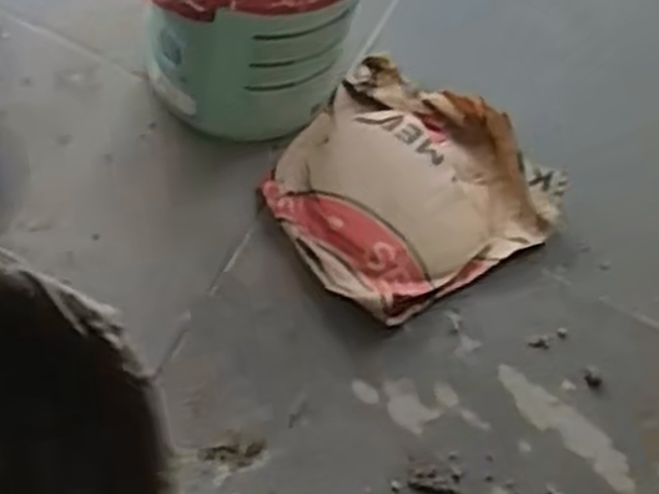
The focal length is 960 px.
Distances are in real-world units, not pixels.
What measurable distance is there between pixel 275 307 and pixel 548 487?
0.241 metres

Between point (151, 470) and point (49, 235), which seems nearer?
point (151, 470)

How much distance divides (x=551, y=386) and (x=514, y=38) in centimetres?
37.5

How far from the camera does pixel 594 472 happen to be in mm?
759

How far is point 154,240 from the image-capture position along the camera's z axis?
0.787m

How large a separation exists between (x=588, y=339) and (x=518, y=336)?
2.23 inches

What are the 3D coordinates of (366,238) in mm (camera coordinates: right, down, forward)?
(28, -8, 801)

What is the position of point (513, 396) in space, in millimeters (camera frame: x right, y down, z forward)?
(138, 113, 774)

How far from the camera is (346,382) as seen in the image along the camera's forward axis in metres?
0.762

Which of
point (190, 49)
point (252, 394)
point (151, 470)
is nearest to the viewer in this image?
point (151, 470)

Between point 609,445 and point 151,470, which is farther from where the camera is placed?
point 609,445

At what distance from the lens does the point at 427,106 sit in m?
0.888

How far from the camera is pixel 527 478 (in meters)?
0.745

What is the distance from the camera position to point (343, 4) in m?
0.742

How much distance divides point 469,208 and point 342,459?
0.243m

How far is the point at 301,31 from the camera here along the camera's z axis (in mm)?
748

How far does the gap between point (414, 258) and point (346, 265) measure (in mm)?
57

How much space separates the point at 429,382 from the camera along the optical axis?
0.771 metres

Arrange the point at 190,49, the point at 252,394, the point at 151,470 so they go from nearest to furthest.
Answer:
the point at 151,470
the point at 252,394
the point at 190,49

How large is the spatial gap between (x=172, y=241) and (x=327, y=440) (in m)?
0.204

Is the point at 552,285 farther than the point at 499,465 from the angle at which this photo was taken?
Yes

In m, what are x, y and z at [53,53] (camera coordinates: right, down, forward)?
(-0.249, -0.175, 0.835)

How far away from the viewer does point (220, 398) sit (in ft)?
2.399
